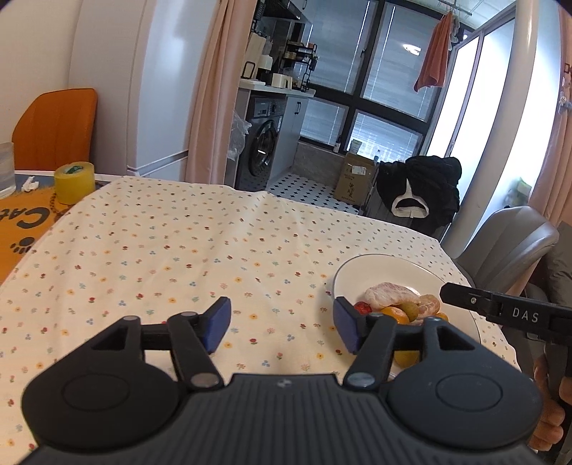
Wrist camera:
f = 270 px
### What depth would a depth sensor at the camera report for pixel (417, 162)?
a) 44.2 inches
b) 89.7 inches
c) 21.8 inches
a

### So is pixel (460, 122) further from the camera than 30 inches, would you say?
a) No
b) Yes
b

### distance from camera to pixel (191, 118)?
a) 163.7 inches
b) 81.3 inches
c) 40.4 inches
c

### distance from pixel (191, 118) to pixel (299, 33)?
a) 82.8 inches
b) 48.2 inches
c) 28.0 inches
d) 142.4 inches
a

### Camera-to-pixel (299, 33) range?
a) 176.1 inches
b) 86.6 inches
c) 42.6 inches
b

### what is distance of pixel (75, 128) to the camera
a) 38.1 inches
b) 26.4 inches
b

